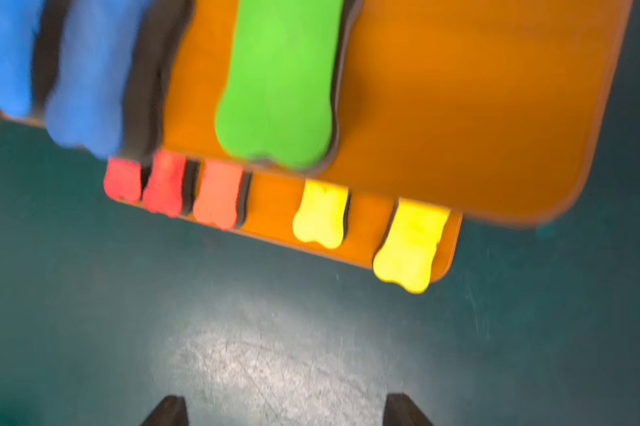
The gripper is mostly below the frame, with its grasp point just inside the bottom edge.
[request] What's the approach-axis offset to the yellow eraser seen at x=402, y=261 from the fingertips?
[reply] approximately 5.1 inches
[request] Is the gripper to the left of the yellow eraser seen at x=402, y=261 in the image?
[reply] yes
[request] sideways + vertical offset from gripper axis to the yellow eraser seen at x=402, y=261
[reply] right 3.2 inches / down 1.1 inches
